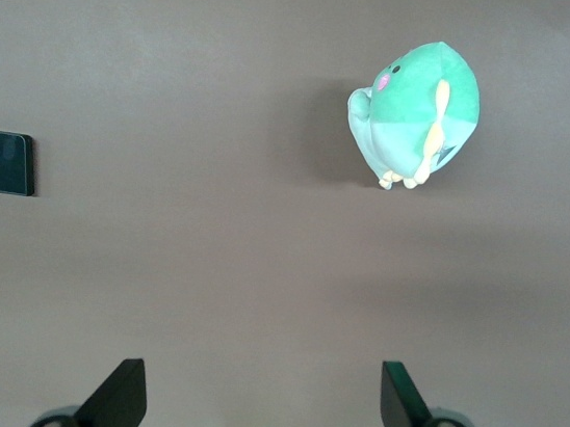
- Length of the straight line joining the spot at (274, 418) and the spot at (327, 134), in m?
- About 0.455 m
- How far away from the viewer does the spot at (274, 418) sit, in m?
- About 0.641 m
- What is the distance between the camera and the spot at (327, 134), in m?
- About 0.545 m
